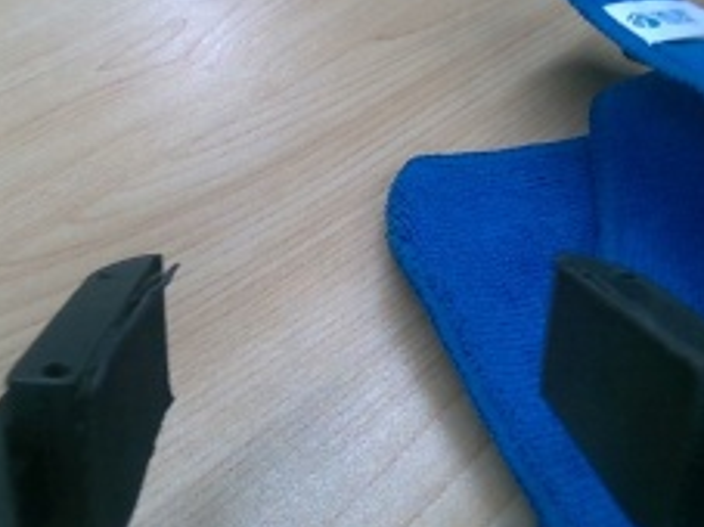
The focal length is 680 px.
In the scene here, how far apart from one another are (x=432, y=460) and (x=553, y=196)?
8.1cm

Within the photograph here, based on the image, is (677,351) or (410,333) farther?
(410,333)

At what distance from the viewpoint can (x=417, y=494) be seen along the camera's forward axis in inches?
5.54

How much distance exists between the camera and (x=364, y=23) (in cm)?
23.3

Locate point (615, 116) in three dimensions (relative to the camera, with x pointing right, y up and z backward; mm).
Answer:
(71, 40, -191)

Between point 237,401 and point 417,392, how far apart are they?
0.133 feet

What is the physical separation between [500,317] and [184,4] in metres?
0.157

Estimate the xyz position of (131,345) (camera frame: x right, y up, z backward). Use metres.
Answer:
(-0.027, -0.010, -0.081)

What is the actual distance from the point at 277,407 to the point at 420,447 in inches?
1.26

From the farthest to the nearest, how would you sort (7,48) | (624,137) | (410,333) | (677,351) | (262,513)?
(7,48), (624,137), (410,333), (262,513), (677,351)

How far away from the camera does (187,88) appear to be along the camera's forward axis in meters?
0.207

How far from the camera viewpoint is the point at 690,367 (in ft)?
0.232

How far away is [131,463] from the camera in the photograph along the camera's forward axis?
0.081 meters

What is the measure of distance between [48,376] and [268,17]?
7.45 inches

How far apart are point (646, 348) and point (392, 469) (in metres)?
0.078

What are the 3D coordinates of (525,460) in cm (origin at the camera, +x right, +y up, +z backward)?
(3.4, -3.9, -13.7)

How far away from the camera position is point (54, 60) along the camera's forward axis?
210 mm

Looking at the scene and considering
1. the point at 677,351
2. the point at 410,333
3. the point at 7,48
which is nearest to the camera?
the point at 677,351

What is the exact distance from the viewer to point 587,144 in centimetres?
19.5

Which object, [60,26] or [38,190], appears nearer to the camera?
[38,190]

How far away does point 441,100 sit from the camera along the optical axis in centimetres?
21.2

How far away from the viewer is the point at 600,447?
83 millimetres

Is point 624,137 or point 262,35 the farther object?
point 262,35
